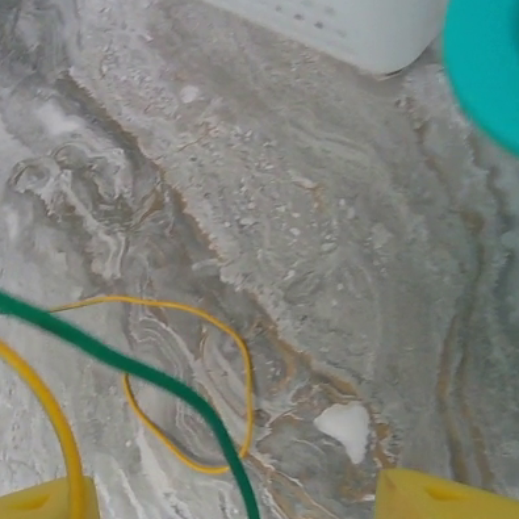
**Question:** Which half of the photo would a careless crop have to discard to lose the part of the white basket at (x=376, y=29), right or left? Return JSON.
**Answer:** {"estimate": "right"}

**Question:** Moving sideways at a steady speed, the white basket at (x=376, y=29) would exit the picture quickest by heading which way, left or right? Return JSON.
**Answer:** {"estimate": "right"}

